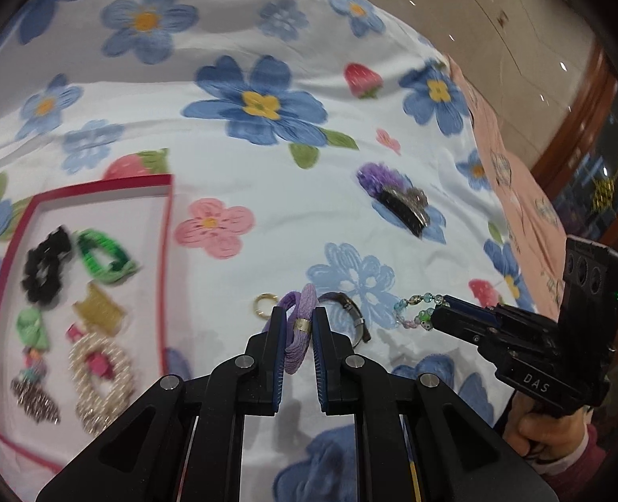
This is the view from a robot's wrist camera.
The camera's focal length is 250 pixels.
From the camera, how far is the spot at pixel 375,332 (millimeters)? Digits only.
224
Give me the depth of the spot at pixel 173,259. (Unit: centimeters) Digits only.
20.2
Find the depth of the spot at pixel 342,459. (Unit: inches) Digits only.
5.0
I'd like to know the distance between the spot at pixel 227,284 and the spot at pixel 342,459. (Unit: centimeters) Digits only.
17.3
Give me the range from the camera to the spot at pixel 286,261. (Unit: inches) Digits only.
9.5
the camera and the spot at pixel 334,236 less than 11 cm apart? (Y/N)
N
